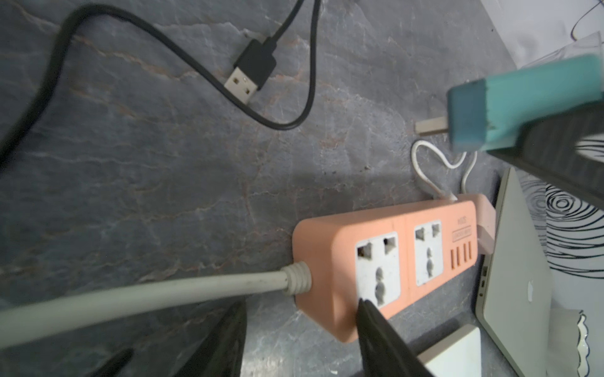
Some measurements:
the teal charger block z-depth = 9.5 cm.
the peach power strip offset left or right of the jaws = 3.9 cm right.
the peach power strip distance along gripper axis = 1.3 cm.
required vertical end effector shift to the teal charger block, wrist frame = 7.8 cm up.
left/right shift for the teal charger block = 8.8 cm right.
